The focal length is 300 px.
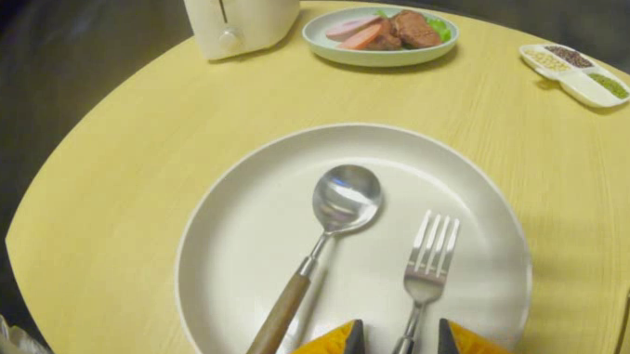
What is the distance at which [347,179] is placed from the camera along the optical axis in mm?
214

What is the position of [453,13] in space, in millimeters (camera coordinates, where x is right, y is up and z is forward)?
(267, 437, 543)

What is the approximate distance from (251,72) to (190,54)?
22.3 centimetres

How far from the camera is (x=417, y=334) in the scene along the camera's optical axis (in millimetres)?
145

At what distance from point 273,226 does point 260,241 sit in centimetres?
1.5

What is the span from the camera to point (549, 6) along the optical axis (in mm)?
387

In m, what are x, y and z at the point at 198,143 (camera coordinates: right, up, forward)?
(-0.127, 0.043, 0.308)

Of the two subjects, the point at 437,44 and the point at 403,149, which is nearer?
the point at 403,149

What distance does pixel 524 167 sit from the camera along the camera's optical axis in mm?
218

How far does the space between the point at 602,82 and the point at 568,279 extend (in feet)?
1.203

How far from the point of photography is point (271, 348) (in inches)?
5.09

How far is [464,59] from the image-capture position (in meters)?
0.347

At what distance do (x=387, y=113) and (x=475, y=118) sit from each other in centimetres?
8.7

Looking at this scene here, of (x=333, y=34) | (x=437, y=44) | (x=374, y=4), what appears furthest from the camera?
(x=374, y=4)

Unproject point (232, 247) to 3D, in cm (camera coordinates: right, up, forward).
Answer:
(-5.9, -5.3, 20.3)

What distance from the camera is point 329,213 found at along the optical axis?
0.664 ft

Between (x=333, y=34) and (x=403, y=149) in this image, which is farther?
(x=333, y=34)

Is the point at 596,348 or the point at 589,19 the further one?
the point at 589,19

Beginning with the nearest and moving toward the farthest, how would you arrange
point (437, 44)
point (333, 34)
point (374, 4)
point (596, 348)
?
point (596, 348) → point (437, 44) → point (333, 34) → point (374, 4)

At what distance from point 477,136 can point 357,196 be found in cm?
14.1

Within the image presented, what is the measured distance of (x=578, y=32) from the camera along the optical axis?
1.248 ft

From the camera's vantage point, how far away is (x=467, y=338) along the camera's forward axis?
10.1 cm

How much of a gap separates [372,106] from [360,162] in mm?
98
